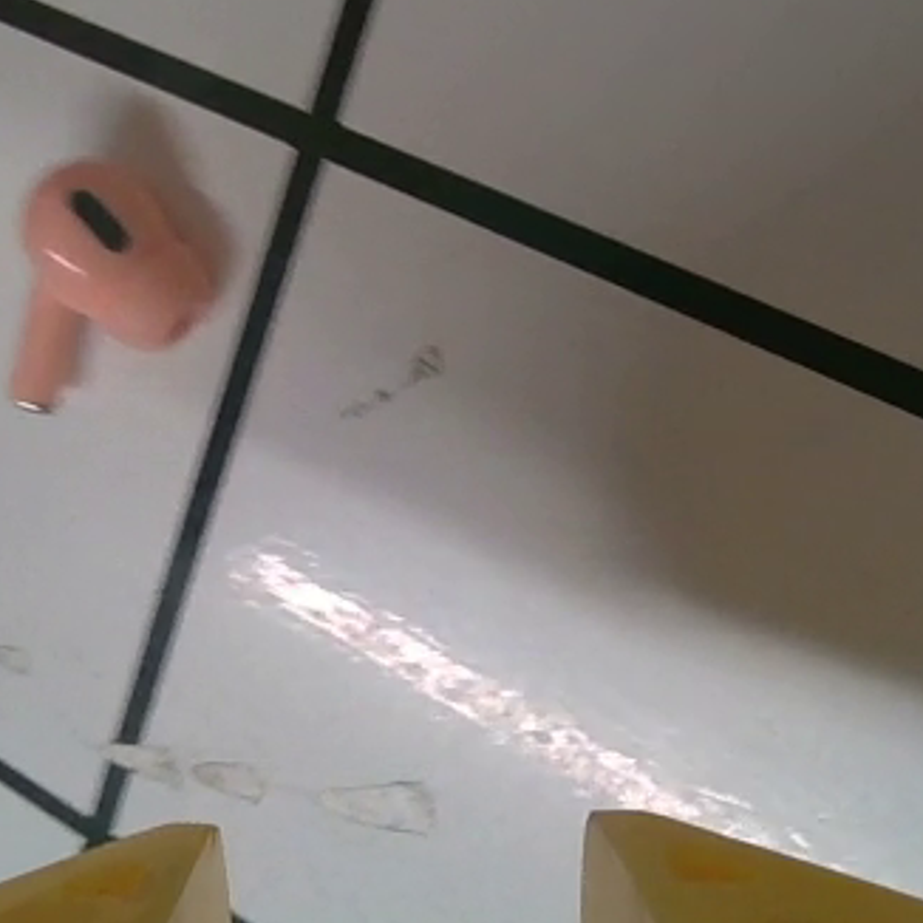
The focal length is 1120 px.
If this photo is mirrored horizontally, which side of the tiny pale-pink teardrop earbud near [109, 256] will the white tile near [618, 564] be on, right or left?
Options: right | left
left

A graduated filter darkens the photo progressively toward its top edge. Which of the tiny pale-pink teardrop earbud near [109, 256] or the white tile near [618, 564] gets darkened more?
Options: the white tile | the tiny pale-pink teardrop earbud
the tiny pale-pink teardrop earbud

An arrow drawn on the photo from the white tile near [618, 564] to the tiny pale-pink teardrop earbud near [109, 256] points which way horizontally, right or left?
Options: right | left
left

